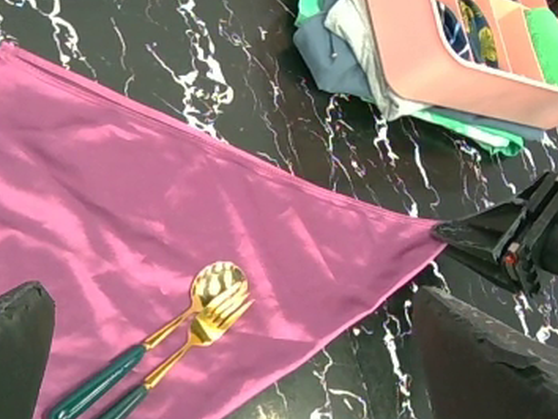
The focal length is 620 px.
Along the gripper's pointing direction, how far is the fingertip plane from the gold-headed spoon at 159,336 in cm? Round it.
15 centimetres

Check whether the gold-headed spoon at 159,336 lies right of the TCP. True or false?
False

